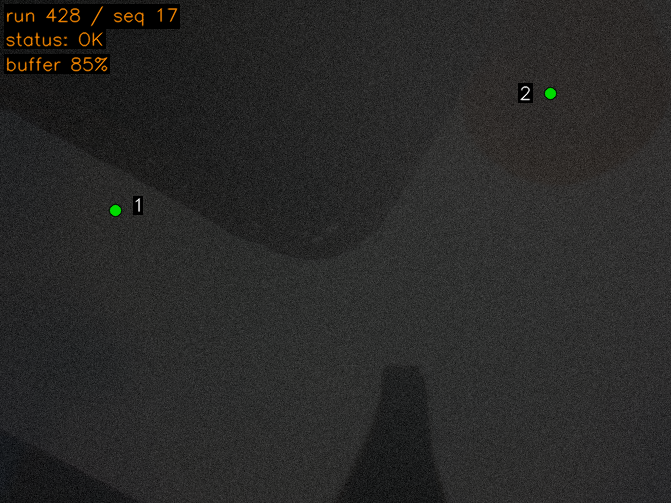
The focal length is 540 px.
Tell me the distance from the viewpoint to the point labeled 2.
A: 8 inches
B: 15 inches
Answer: A: 8 inches
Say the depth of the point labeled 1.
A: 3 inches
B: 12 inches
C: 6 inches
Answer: B: 12 inches
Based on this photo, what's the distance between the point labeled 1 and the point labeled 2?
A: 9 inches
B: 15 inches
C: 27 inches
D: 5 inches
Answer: A: 9 inches
